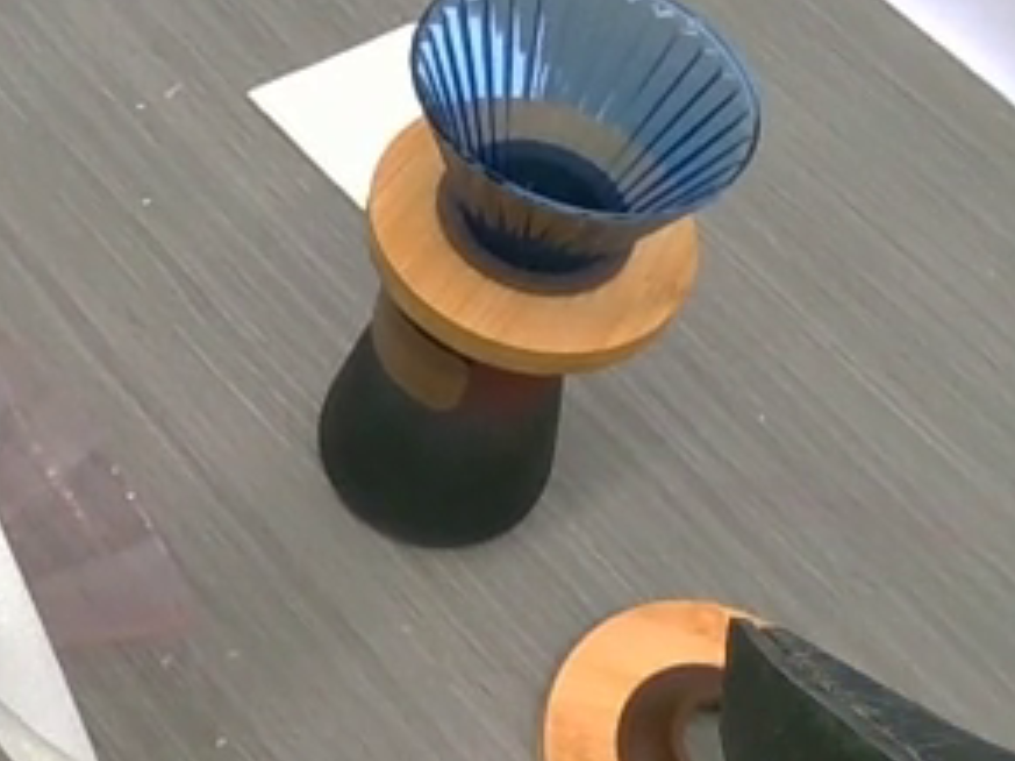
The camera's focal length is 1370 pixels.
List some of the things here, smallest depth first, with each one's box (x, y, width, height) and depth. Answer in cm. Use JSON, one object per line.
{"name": "wooden ring stand", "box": [317, 122, 384, 426], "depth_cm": 45.4}
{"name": "white paper sheet", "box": [251, 24, 168, 182], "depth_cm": 61.8}

